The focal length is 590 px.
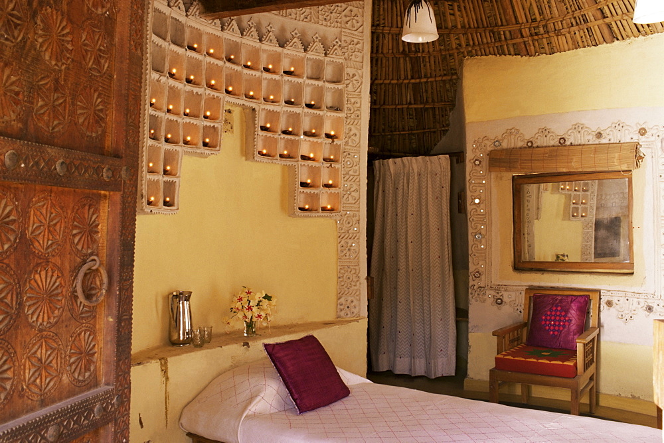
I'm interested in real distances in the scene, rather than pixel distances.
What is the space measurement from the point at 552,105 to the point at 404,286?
6.74ft

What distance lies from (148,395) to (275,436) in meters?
0.69

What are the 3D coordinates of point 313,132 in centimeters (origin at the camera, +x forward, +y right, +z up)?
(436, -14, 66)

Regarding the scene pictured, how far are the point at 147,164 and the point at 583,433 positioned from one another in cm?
259

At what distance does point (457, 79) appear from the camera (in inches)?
213

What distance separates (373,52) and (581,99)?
1.88m

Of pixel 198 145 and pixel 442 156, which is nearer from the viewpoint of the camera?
pixel 198 145

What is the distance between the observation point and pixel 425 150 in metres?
6.00

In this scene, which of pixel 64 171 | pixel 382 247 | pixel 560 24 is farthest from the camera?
pixel 382 247

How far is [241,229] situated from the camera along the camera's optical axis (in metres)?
3.95

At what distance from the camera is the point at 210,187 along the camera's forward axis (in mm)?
3715

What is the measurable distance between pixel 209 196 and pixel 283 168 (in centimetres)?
72

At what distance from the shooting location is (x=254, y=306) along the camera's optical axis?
3701mm

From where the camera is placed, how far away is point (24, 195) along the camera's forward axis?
4.35 feet

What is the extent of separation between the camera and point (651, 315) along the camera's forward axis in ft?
14.2

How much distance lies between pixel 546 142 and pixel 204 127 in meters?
2.78

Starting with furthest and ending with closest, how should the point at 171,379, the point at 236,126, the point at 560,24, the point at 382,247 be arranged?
the point at 382,247 → the point at 560,24 → the point at 236,126 → the point at 171,379

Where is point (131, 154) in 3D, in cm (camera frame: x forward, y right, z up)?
(164, -56, 19)

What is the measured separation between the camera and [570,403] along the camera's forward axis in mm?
4441

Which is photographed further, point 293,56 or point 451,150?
point 451,150

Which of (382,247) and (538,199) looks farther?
(382,247)

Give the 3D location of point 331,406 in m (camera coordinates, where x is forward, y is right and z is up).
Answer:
(3.23, -0.01, -1.02)

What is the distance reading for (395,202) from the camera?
5668mm
